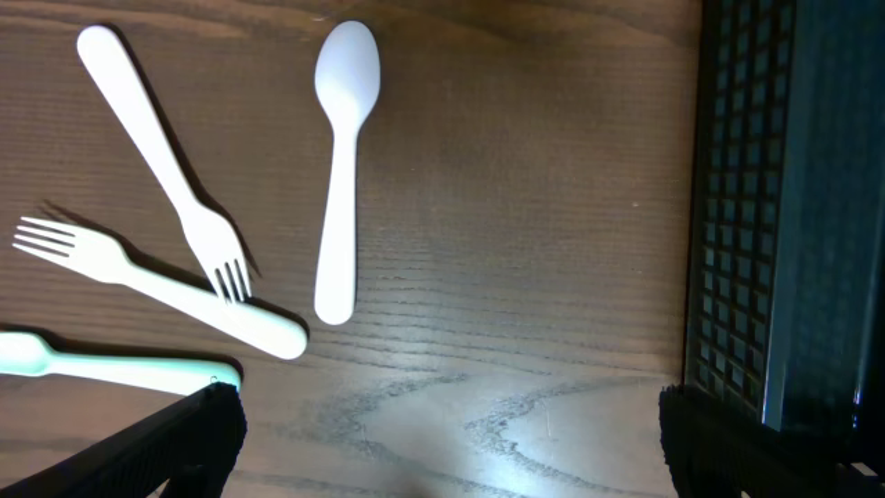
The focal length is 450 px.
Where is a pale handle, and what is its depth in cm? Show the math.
Location: (105, 60)
Endpoints: (88, 28), (187, 205)
Size in the image = sqrt((187 - 88)^2 + (205 - 28)^2) = 203 px
Real size: about 10.1 cm
Distance = focal length * real size / size in the image = 450 * 10.1 / 203 = 22.4 cm
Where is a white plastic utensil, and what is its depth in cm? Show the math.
Location: (85, 251)
Endpoints: (23, 225), (304, 343)
Size in the image = sqrt((304 - 23)^2 + (343 - 225)^2) = 305 px
Real size: about 16.9 cm
Distance = focal length * real size / size in the image = 450 * 16.9 / 305 = 24.9 cm
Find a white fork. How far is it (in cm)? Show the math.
Location: (210, 234)
Endpoints: (89, 28), (245, 297)
Size in the image = sqrt((245 - 89)^2 + (297 - 28)^2) = 311 px
Real size: about 15.9 cm
Distance = focal length * real size / size in the image = 450 * 15.9 / 311 = 23.0 cm
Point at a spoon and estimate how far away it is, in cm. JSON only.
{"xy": [349, 64], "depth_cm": 22.8}
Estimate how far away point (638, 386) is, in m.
0.258
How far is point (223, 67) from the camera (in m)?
0.236
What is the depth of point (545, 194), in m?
0.243
